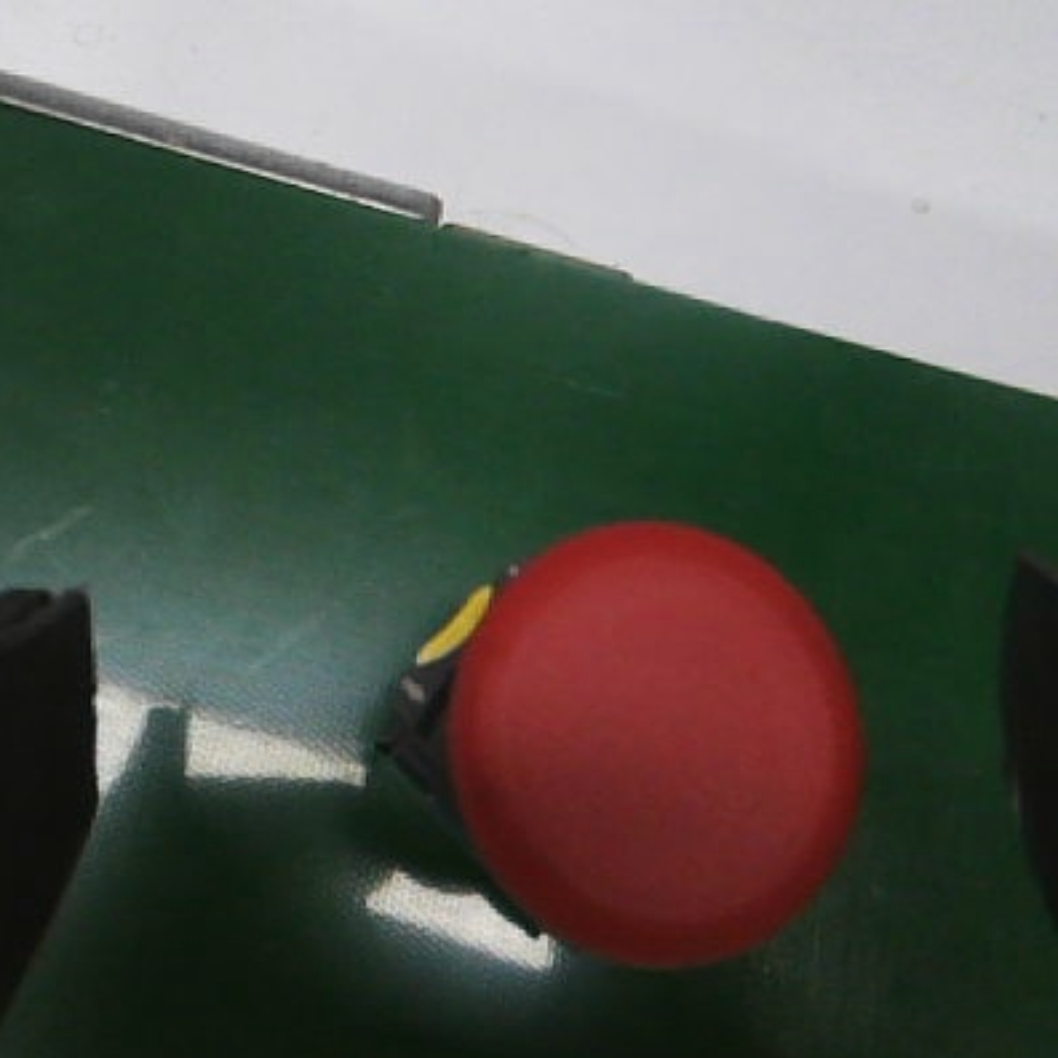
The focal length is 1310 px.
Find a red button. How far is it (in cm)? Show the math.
Location: (658, 733)
Opposite edges: (502, 593), (808, 899)
Apparent size = √((808 - 502)² + (899 - 593)²) = 433 px
Physical size ≈ 3.8 cm
Distance from the camera = focal length · physical size / apparent size = 1310 · 3.8 / 433 = 11.5 cm
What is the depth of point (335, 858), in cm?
17.9
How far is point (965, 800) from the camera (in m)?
0.197
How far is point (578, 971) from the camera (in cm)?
17.9
